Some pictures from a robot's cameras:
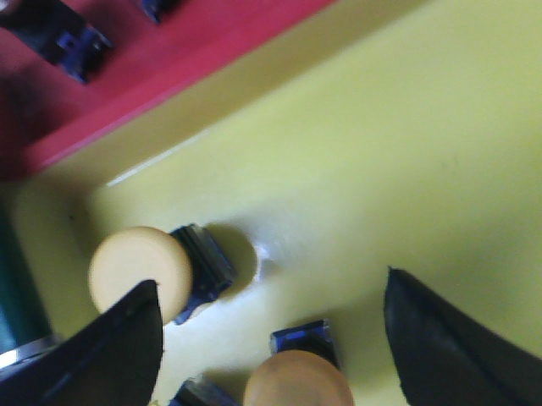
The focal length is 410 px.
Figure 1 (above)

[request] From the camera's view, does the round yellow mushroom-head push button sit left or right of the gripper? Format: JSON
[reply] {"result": "left"}
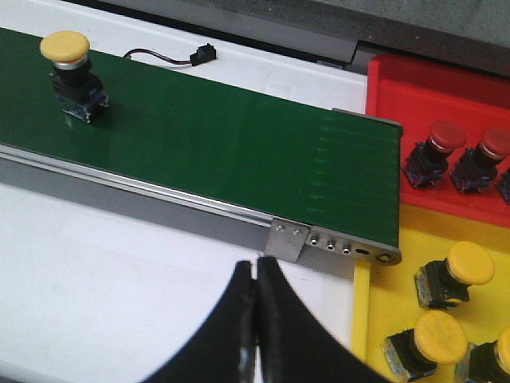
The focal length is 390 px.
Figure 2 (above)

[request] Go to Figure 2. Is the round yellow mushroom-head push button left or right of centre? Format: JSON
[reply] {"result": "right"}
